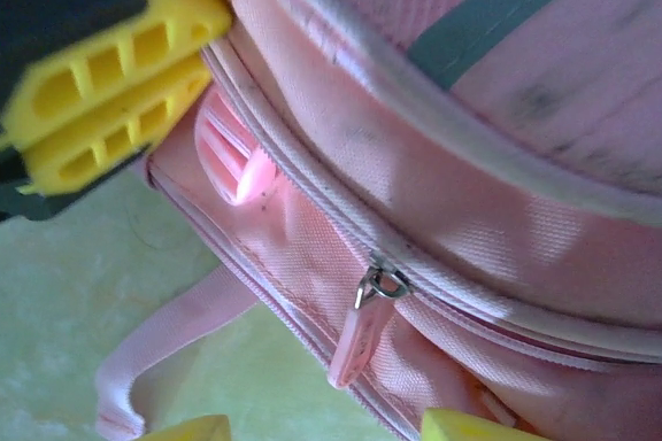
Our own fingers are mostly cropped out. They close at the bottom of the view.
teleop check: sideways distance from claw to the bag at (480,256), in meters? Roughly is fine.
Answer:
0.03 m to the right
